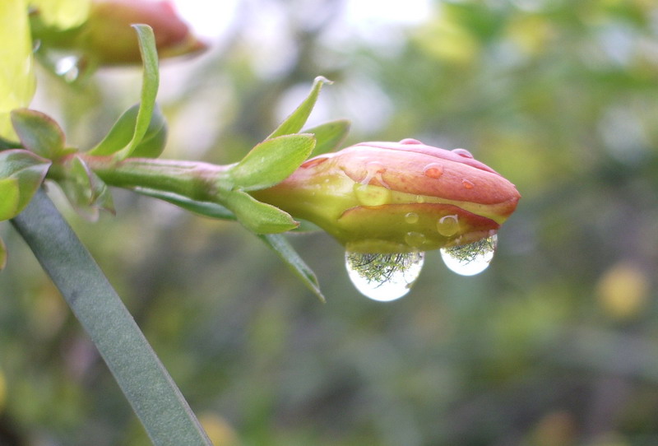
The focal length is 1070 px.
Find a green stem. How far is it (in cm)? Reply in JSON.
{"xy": [157, 175], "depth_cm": 5.0}
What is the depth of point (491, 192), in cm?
4.7
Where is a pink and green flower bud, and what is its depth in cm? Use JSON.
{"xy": [398, 196], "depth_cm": 4.8}
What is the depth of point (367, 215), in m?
0.048
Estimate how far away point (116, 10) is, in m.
0.059
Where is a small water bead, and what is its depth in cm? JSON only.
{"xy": [383, 273], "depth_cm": 5.2}
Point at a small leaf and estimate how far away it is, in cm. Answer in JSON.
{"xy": [146, 87], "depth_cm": 4.9}
